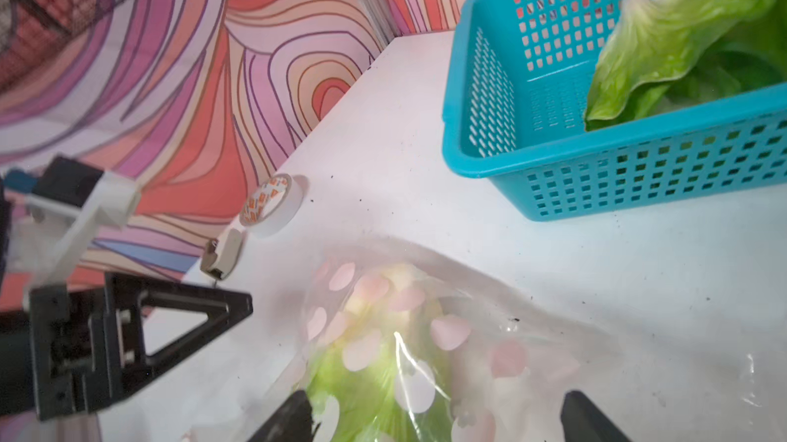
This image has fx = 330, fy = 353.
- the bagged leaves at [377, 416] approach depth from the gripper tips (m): 0.049
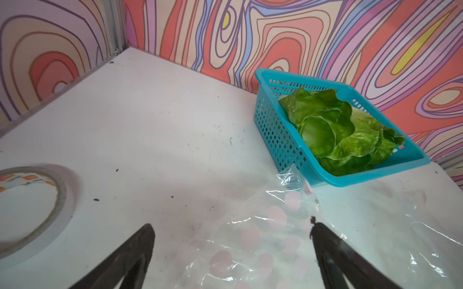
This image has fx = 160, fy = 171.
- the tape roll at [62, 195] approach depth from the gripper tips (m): 0.072
